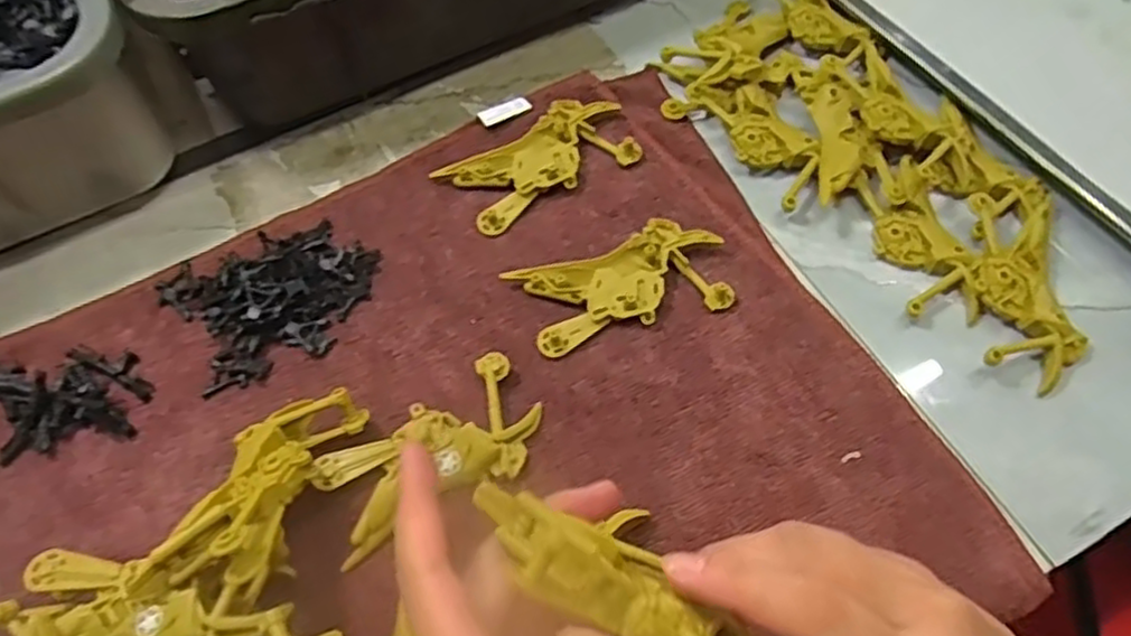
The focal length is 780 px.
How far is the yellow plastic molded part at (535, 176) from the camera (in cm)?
42.3
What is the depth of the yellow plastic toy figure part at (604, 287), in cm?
38.2
